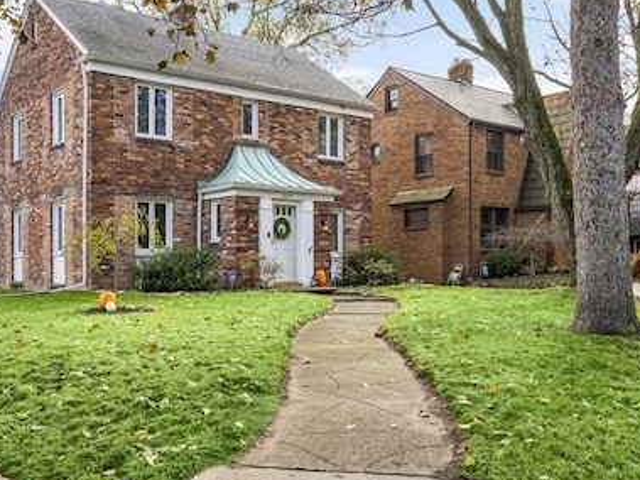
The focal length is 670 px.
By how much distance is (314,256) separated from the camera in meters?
19.2

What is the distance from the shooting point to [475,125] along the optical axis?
2555 cm

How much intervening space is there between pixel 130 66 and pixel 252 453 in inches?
572

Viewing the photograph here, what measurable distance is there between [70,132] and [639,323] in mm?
14525

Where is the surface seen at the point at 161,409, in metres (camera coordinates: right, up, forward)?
(-1.23, -1.32, 5.07)

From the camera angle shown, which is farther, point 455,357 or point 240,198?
point 240,198

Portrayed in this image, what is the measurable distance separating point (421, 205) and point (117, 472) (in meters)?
23.2

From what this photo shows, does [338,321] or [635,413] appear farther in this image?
[338,321]

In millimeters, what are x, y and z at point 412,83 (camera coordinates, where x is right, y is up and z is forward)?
(3692, 6240, 27354)

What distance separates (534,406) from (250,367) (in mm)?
2601

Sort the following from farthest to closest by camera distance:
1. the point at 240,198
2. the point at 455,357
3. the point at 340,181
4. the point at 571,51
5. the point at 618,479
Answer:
the point at 340,181 → the point at 240,198 → the point at 571,51 → the point at 455,357 → the point at 618,479

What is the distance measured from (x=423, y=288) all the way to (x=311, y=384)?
12.0 m

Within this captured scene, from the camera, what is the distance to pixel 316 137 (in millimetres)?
21103

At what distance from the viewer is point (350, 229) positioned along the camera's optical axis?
70.3 ft

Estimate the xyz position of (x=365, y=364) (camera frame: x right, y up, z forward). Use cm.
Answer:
(48, -132, 708)

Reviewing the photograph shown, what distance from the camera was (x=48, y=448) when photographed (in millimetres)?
4484

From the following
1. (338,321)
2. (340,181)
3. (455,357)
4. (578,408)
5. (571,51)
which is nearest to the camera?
(578,408)

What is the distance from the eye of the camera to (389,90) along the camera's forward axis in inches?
1143

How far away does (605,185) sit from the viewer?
744 cm

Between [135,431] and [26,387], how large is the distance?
1.80 meters

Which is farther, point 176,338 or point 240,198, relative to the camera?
point 240,198

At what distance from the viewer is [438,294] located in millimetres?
14771

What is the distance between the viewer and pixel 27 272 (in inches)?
789
